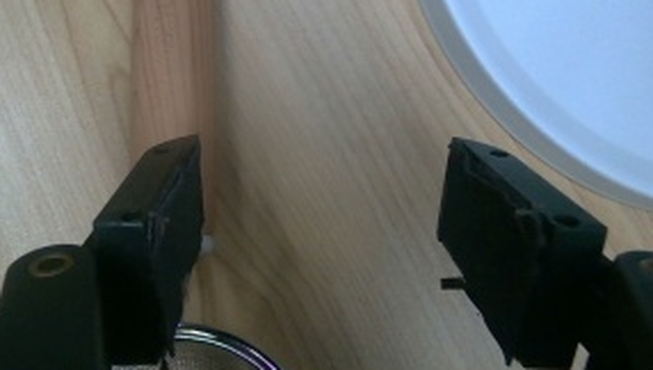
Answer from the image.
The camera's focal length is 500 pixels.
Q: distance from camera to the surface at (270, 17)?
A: around 0.154 meters
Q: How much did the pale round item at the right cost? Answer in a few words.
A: Can't tell from the photo.
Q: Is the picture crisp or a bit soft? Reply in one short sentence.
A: The picture is a bit soft and grainy.
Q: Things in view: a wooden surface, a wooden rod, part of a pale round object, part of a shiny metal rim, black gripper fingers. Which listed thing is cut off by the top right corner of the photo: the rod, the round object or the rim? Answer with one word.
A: Round
